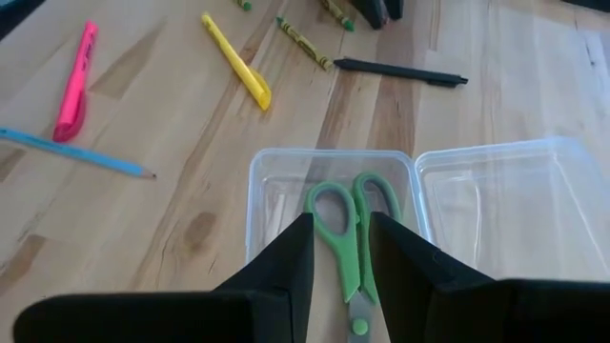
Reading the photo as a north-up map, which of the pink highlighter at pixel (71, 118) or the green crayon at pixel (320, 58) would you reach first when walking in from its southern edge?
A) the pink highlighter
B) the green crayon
A
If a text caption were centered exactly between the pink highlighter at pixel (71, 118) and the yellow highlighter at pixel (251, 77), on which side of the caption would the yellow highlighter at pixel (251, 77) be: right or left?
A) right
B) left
A
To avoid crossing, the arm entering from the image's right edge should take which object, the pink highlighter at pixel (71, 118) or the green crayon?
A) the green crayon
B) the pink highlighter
A
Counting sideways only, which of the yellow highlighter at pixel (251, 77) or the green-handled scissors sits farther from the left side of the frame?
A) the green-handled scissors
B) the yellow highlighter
A
